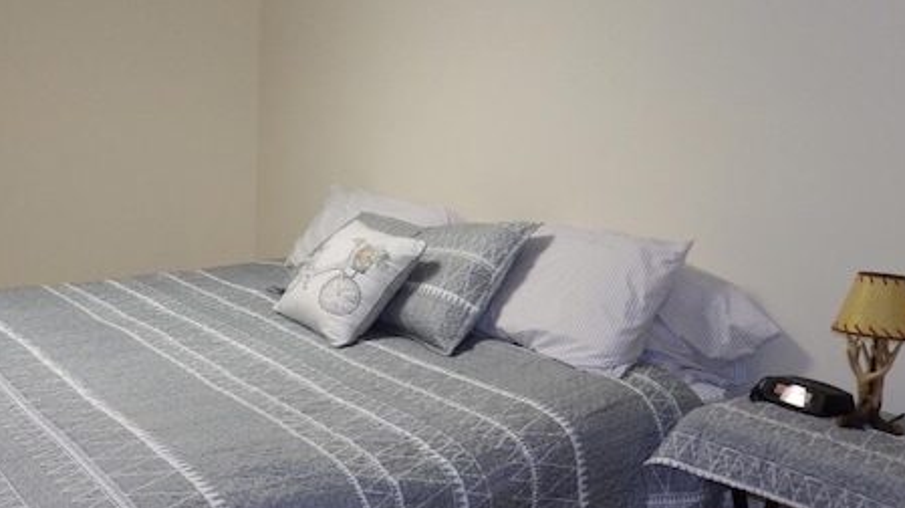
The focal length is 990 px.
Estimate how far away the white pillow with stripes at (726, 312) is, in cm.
260.7
